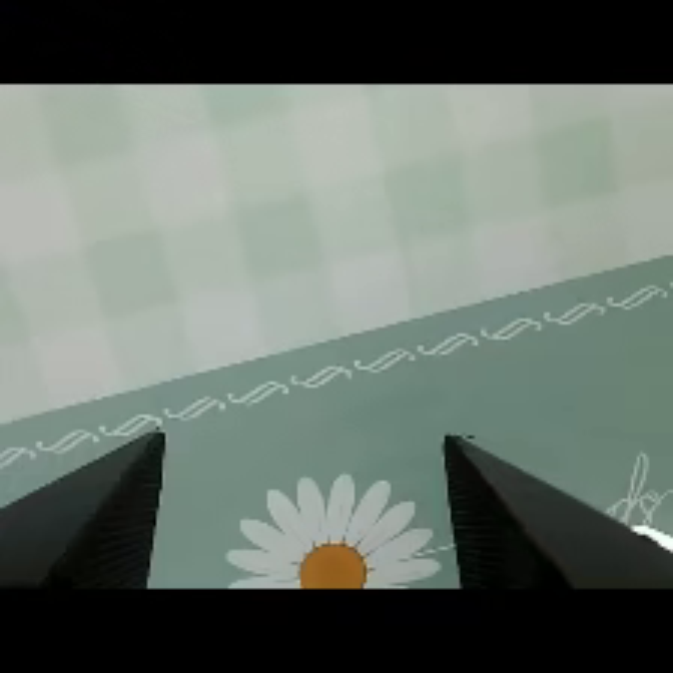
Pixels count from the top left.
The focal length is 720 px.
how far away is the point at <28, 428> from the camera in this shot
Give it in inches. 15.0 inches.
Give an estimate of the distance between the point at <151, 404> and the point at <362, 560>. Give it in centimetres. 14.6 centimetres.
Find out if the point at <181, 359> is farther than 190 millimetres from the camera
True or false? True.
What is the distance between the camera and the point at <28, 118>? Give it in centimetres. 35.1 centimetres.
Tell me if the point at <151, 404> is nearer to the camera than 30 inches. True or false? True.
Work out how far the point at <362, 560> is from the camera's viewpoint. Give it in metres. 0.405 metres.
